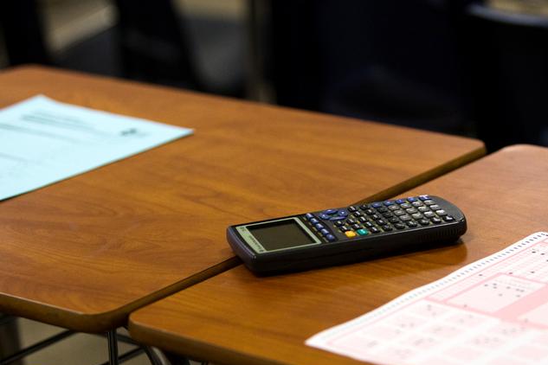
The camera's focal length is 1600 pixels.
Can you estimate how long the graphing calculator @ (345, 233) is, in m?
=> about 0.18 m
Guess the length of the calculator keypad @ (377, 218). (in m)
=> about 0.12 m
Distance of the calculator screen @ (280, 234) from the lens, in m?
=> about 1.26 m
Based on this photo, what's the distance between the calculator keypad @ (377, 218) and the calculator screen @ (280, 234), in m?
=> about 0.08 m
